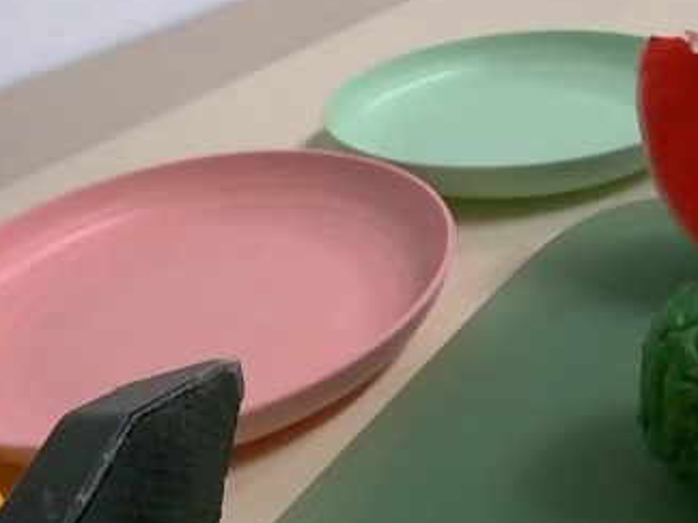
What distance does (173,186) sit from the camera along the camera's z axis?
1.358 ft

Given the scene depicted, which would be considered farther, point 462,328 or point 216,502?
point 462,328

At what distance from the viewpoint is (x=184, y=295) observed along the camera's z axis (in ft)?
1.123

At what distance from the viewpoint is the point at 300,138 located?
49.0 cm

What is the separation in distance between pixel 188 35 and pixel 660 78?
22.67 inches

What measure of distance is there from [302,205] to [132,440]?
1.032ft

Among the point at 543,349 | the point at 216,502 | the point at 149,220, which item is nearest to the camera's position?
the point at 216,502

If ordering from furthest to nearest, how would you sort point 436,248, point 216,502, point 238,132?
point 238,132
point 436,248
point 216,502

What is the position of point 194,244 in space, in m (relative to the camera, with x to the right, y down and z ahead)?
(-0.065, -0.007, 0.378)

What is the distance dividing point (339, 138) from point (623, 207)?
0.150m

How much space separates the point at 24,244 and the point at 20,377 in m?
0.096

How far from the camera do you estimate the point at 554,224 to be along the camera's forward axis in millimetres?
340

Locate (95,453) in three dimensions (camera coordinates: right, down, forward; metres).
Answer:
(-0.021, 0.016, 0.073)

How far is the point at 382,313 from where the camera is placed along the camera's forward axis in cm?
29.9

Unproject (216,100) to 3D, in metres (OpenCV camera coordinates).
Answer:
(-0.086, -0.106, 0.587)

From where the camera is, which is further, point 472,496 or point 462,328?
point 462,328

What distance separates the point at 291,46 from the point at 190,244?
342mm

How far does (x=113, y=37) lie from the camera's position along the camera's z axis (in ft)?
2.547

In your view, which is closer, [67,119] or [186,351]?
[186,351]

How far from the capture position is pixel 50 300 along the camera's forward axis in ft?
1.168

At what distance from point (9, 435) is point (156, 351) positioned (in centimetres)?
5.9

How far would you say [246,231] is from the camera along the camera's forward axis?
38.2 cm

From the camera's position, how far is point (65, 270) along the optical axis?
0.375 metres
